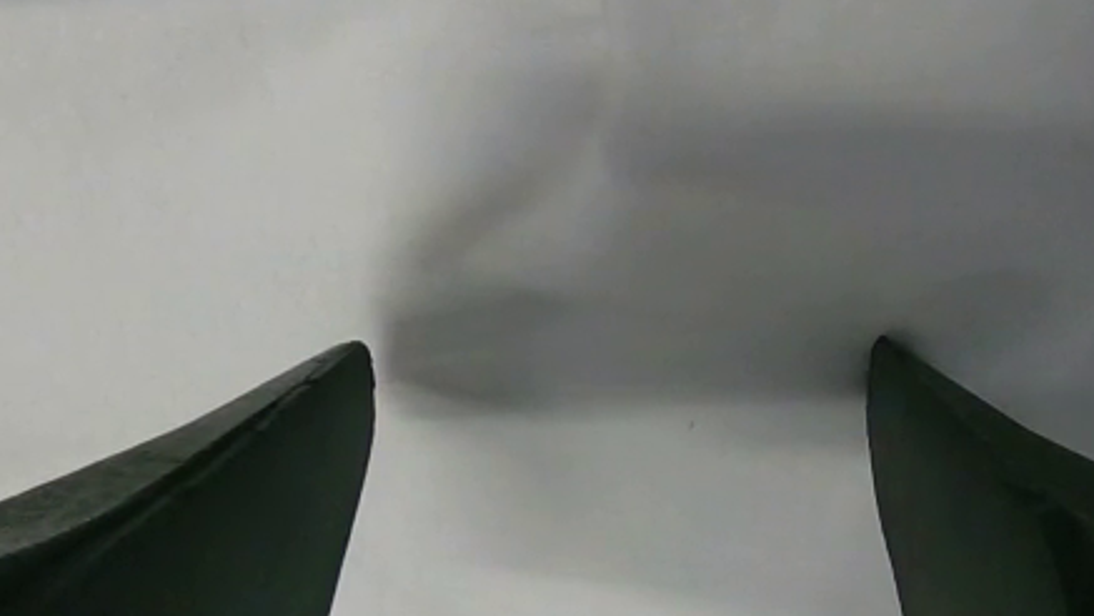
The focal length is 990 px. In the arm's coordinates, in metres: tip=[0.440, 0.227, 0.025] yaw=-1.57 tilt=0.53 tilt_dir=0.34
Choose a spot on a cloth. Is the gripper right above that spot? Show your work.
Cloth: at (1072, 118)
Spot straight below the gripper: (630, 336)
Gap right in the picture: about 0.061 m
Gap up in the picture: about 0.039 m
Picture right, in the arm's axes = (cos(yaw), sin(yaw)) = (cos(-1.57), sin(-1.57)) = (0.001, -1.000)
Picture up, in the arm's axes = (-sin(yaw), cos(yaw)) = (1.000, 0.001)
Move = gap right * picture right + gap up * picture up = 0.061 * (0.001, -1.000) + 0.039 * (1.000, 0.001) = (0.039, -0.061) m
New position = tip + move = (0.440, 0.227) + (0.039, -0.061) = (0.479, 0.166) m
Distance to move = sqrt(0.039^2 + (-0.061)^2) = 0.072 m
Lined up (within 0.02 m)? 0.072 >= 0.02, so no
